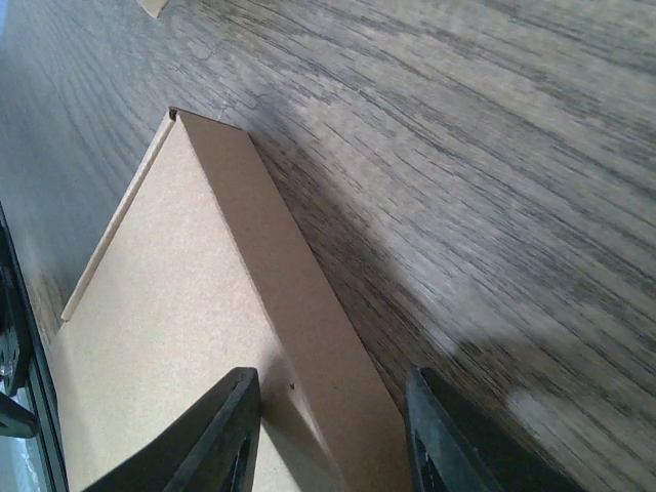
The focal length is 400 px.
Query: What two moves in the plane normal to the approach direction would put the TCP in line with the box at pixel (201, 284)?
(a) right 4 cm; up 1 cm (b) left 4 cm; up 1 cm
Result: b
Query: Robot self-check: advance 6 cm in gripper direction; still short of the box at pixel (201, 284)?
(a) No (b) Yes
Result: a
